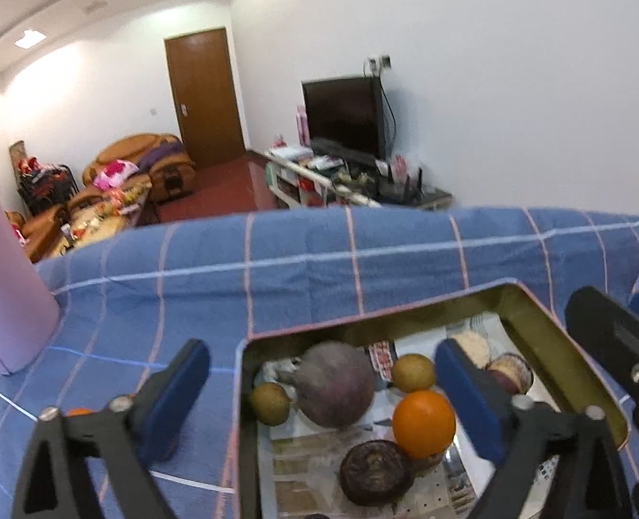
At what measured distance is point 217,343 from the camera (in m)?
0.223

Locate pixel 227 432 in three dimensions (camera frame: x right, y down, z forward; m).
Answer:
(-0.061, 0.114, 0.162)

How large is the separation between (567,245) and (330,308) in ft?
0.779

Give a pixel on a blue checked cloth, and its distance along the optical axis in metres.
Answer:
(310, 269), 0.235 metres

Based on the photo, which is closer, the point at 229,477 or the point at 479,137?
the point at 229,477

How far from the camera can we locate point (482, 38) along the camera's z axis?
757 mm

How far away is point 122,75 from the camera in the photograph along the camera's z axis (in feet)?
8.806

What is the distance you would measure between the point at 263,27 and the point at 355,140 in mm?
2074

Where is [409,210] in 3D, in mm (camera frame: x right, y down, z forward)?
(81, -44, 253)

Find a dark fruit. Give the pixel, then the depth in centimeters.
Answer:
(375, 473), 11.4 centimeters

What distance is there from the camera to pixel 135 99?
294.5cm

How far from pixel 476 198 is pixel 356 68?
1060 millimetres

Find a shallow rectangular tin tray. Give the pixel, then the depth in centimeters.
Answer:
(564, 340), 13.2 centimeters

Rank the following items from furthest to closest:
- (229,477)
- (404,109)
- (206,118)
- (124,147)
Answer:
(206,118)
(124,147)
(404,109)
(229,477)

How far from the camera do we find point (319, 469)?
0.449 ft

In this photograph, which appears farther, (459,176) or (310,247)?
(459,176)

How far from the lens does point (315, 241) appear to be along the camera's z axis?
0.244 m

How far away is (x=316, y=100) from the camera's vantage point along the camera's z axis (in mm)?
1705

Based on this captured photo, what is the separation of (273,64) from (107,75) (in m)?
2.432

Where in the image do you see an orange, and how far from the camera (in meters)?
(423, 423), 0.127 meters

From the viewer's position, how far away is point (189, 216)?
8.289ft
